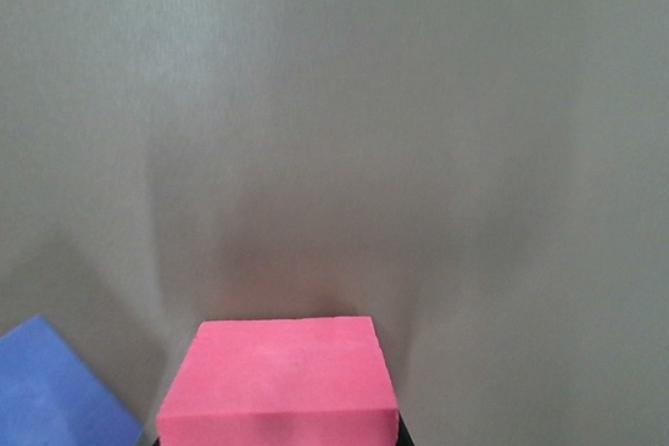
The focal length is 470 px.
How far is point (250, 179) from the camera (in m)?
0.165
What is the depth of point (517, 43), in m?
0.159
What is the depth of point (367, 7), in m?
0.155
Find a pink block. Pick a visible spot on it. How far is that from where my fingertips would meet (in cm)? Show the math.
Where the fingertips would meet: at (288, 422), depth: about 16.4 cm
Pink block: at (277, 418), depth: about 11.5 cm
Forward = object depth - fingertip depth = 11.5 - 16.4 = -4.9 cm
Right of the fingertips: about 0.0 cm
Down from the fingertips: about -1.9 cm
Total distance = sqrt(forward^2 + right^2 + down^2) = sqrt((-4.9)^2 + 0.0^2 + (-1.9)^2) = 5.3 cm
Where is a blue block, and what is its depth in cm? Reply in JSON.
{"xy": [20, 410], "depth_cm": 14.5}
